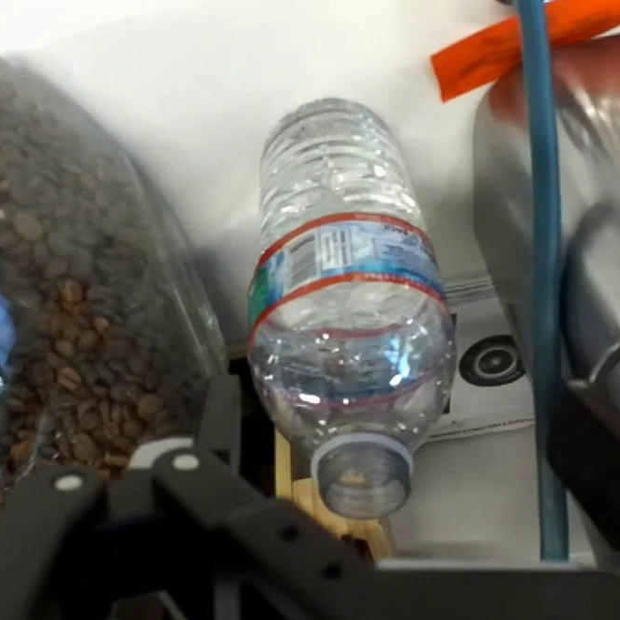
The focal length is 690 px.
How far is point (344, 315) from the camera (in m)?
0.21
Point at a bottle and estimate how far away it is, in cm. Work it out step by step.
Position in the image: (349, 272)
Opposite edges: (247, 309), (449, 309)
Size in pixels = 449 - 247 = 202 px
Actual size ≈ 6.8 cm
Distance from the camera = focal length * actual size / size in pixels = 690 * 6.8 / 202 = 23.2 cm
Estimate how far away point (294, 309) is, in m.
0.22
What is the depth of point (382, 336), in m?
0.20
